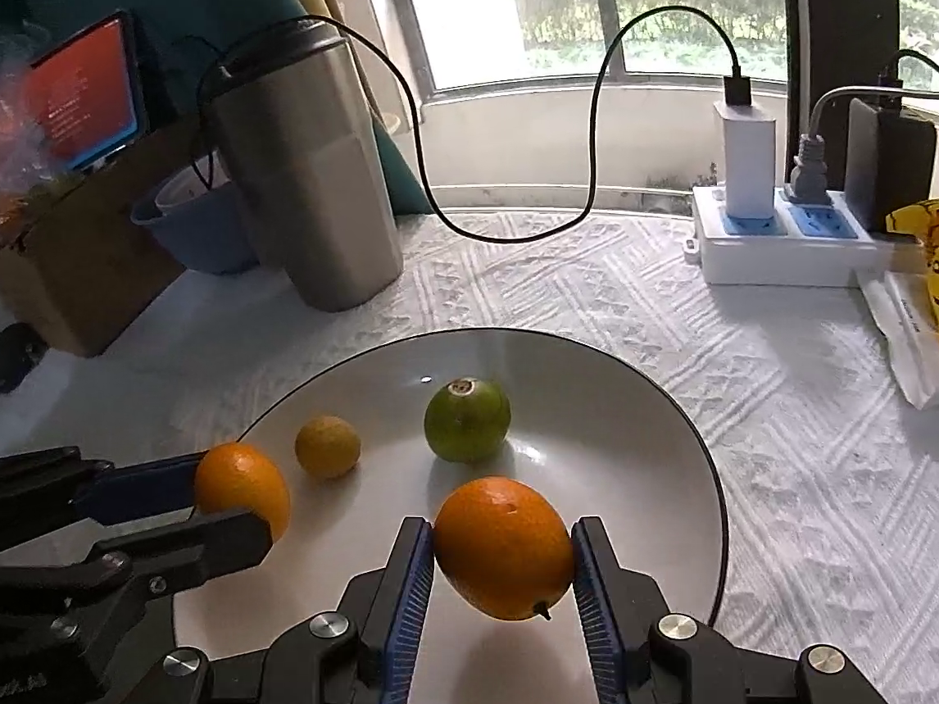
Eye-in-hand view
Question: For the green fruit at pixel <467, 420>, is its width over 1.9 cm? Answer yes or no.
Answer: Yes

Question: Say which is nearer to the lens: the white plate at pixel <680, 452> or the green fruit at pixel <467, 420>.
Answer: The white plate

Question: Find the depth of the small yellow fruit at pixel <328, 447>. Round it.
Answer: 18 cm

